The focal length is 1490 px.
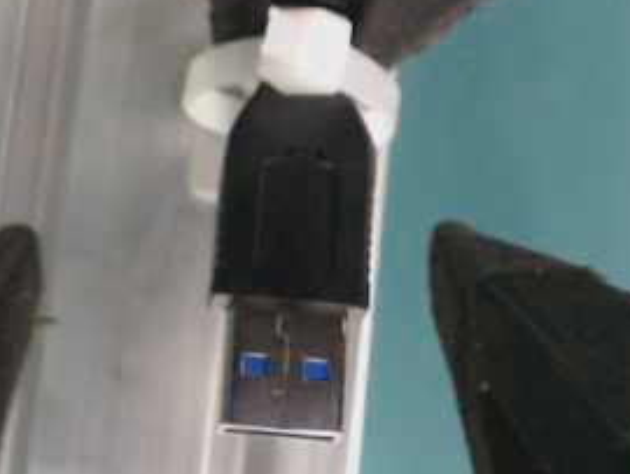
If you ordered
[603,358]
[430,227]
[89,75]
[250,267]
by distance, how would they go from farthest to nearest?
[430,227] > [89,75] > [250,267] > [603,358]

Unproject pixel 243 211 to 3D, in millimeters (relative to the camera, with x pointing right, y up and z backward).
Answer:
(-7, 3, -145)

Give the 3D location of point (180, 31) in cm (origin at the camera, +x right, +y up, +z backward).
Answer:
(-1.8, 2.7, -19.5)

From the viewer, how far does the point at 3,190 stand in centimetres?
18.8

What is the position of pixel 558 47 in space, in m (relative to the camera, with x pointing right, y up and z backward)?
(0.036, 0.028, -0.223)

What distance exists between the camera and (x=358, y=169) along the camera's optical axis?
147mm

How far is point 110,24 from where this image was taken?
0.635ft

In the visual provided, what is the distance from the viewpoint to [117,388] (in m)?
0.19

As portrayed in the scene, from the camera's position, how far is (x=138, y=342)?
189 mm

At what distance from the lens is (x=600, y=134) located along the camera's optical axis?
0.22 meters

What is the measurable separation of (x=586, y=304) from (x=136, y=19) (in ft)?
0.31

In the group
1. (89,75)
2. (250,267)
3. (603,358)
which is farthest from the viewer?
(89,75)

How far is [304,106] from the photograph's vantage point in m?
0.15

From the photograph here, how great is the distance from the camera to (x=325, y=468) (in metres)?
0.19

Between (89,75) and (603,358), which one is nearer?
(603,358)

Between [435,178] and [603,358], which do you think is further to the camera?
[435,178]

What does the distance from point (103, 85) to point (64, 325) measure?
3.2cm

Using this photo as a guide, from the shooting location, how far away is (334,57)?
0.15 m

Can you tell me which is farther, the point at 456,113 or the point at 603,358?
the point at 456,113

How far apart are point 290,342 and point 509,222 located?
8.3cm

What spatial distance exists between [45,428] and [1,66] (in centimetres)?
4.7

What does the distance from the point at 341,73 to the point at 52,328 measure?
0.06 m
